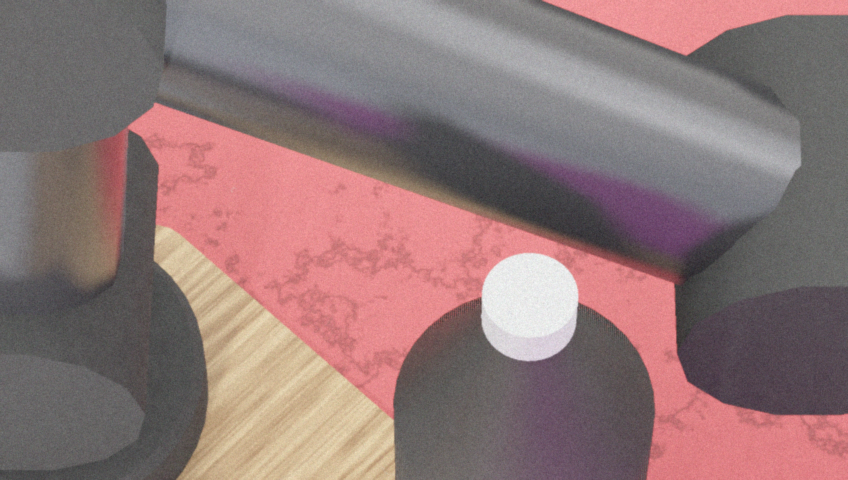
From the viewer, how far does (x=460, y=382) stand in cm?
101.6

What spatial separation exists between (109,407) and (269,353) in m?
0.143

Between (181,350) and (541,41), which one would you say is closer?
(541,41)

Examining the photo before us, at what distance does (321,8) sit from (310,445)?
0.330 metres

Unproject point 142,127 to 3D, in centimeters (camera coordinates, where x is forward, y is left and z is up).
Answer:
(138.1, 12.4, 4.9)

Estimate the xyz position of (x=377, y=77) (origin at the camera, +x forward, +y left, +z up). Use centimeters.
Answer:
(102.7, 1.5, 5.3)

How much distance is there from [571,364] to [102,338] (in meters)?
0.241

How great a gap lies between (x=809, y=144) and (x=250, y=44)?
0.211 meters

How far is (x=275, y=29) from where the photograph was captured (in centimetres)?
101.0

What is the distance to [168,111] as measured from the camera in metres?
1.385

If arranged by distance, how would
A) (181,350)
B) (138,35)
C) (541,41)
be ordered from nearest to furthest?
(138,35) → (541,41) → (181,350)

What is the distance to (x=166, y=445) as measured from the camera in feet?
4.157

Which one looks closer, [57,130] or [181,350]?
[57,130]

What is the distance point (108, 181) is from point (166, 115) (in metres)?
0.270

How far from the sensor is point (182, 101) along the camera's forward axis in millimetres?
1027

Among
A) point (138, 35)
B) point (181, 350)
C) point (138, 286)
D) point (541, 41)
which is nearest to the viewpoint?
point (138, 35)

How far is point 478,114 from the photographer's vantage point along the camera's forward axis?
1.042 meters

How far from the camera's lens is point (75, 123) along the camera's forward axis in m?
1.013

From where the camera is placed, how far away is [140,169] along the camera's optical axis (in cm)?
122.7

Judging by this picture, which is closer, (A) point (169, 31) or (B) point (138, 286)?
(A) point (169, 31)

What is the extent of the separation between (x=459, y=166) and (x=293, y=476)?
281 mm

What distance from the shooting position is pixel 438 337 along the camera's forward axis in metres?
1.041

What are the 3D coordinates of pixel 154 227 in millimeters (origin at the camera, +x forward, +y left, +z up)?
(1237, 106, 5)
